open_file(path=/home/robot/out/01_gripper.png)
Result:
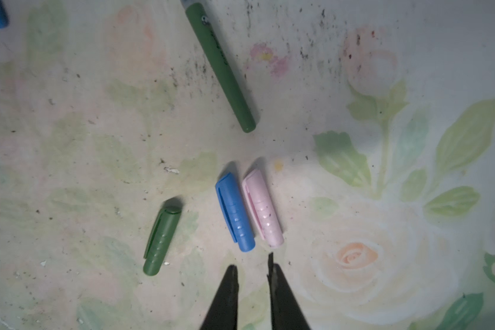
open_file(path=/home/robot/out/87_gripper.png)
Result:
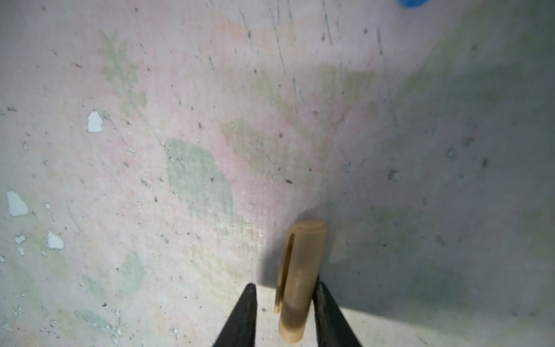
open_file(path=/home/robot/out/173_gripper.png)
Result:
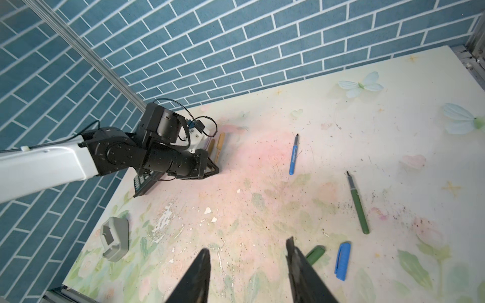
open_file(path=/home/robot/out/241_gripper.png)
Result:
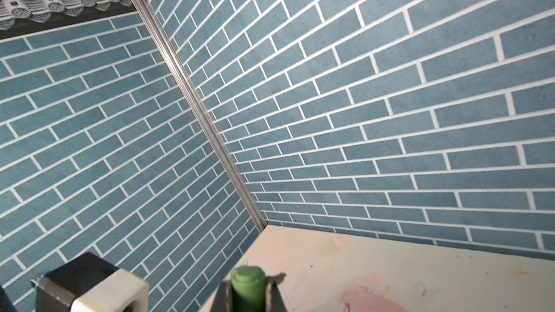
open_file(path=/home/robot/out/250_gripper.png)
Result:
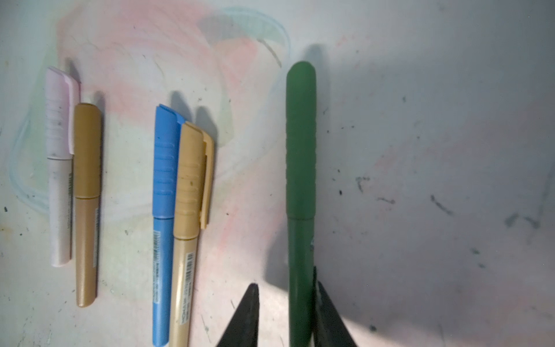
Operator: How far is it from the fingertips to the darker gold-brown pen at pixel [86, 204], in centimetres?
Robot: 14.4 centimeters
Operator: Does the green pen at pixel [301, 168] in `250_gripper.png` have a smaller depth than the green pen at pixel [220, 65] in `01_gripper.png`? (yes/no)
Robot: yes
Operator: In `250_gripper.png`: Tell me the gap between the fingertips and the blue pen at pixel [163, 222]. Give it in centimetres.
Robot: 7.4 centimeters
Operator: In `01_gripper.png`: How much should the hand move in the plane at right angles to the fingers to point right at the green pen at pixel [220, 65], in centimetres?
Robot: left by 1.8 centimeters; up by 8.2 centimeters
